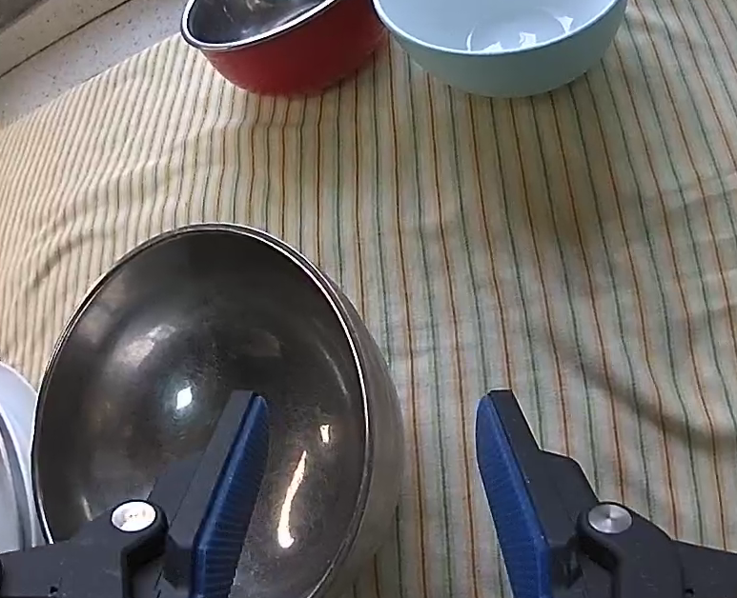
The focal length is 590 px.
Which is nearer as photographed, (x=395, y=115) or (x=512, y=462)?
(x=512, y=462)

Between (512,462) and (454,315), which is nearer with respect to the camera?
(512,462)

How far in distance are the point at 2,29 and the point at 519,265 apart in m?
0.582

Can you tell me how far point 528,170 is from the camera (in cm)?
23.7

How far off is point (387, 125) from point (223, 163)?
0.299 feet

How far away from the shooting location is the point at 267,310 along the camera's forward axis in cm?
21.2

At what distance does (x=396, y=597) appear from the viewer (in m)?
0.202

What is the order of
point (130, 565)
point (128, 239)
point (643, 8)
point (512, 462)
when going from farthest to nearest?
point (128, 239) → point (643, 8) → point (512, 462) → point (130, 565)

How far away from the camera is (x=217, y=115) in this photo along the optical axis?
317 mm

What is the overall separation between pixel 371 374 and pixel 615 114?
0.164m

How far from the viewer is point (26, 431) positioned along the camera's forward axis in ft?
0.785

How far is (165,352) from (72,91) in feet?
0.967

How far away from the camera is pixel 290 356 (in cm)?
21.3

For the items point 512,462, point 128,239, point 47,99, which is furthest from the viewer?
point 47,99

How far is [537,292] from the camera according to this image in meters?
0.220

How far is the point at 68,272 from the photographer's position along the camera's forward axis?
1.047 ft

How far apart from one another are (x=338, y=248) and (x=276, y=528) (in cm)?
12.1

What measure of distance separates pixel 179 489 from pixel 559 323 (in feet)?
0.534

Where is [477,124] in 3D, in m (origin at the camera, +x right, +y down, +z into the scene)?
(0.049, -0.078, 0.255)

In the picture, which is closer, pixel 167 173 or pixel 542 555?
pixel 542 555

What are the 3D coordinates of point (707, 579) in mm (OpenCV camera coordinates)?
(48, 41, 67)

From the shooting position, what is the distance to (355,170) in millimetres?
267

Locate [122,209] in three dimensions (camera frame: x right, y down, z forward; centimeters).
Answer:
(-14.3, -5.0, 31.8)
